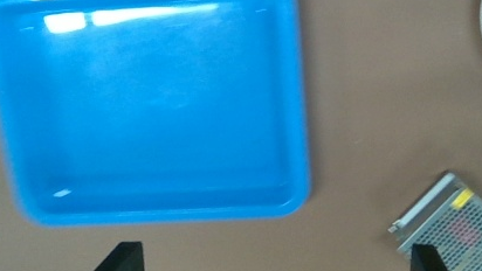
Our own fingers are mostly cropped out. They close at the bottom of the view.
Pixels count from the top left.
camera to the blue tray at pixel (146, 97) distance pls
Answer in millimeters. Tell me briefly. Depth: 505 mm.
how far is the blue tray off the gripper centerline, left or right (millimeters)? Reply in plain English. 167 mm to the left to line up with the blue tray.
